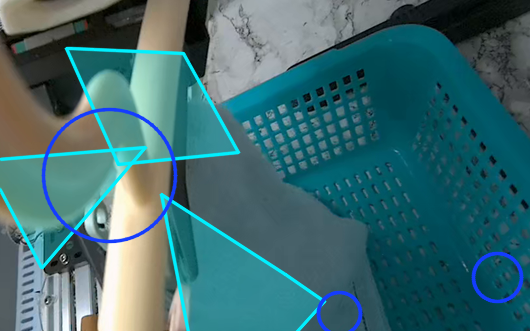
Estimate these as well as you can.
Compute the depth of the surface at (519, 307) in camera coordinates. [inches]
Depth: 14.1 inches.

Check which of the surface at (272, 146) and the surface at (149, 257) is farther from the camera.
The surface at (272, 146) is deeper.

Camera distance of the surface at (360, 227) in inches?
About 15.6 inches from the camera.

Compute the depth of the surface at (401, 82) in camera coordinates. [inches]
Approximately 15.8 inches.

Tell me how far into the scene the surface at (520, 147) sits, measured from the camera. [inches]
Around 12.8 inches.

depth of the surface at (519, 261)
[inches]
That's 13.6 inches.

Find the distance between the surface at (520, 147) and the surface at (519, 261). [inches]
Estimated: 2.8 inches.

